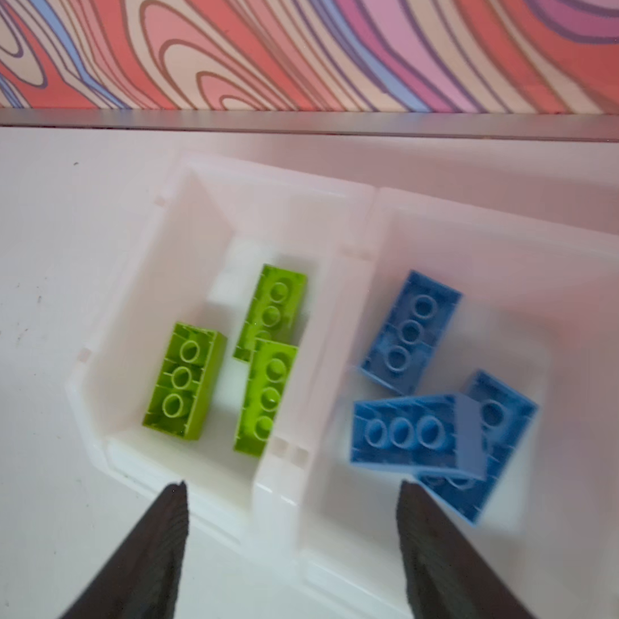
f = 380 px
Edge to edge, how wide is the green brick at x=178, y=404? Give it in mm. -> 37 mm
Depth of the green brick at x=178, y=404 from the viewer? Give it in mm. -> 243 mm
